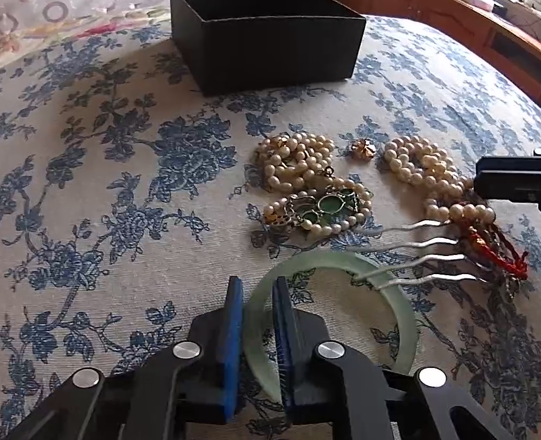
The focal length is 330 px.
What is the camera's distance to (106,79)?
0.223 m

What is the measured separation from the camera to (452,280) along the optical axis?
0.145 m

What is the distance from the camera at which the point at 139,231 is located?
0.144 m

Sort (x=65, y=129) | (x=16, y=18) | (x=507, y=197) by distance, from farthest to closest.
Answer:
(x=16, y=18)
(x=65, y=129)
(x=507, y=197)

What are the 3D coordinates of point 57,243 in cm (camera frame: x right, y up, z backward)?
(-10.2, -1.2, -13.3)

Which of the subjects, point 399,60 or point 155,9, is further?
point 155,9

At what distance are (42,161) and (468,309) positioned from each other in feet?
0.824

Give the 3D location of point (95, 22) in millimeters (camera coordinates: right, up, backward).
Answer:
(-694, 785, -996)

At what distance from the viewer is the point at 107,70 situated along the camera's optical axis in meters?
0.231

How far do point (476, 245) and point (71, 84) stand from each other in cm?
30.3

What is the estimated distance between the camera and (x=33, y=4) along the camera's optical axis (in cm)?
122.2

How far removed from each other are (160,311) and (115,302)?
0.066 ft

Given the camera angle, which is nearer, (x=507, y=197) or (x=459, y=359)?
(x=459, y=359)

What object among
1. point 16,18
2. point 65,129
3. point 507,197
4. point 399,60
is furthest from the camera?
point 16,18

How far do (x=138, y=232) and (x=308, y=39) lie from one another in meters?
0.170

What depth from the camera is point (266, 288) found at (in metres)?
0.134

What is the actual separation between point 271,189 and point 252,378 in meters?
0.093

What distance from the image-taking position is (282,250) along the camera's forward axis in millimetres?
147

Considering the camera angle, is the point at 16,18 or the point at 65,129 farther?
the point at 16,18

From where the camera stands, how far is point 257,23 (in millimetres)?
180

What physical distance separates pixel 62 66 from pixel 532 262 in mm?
407

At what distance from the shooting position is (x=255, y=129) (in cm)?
19.7

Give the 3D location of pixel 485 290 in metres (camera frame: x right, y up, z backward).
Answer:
(0.113, -0.038, -0.143)
